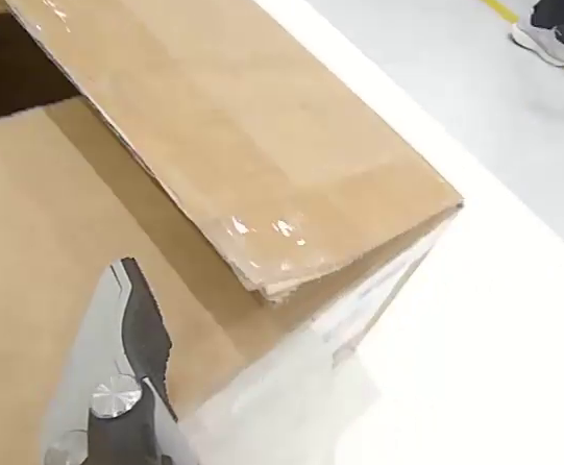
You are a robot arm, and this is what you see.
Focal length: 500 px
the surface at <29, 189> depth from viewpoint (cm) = 18.0
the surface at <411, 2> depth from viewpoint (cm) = 179.5
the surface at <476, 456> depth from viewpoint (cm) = 32.5
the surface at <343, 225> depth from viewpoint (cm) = 18.1
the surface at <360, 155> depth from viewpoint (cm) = 20.7
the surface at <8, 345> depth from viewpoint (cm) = 15.4
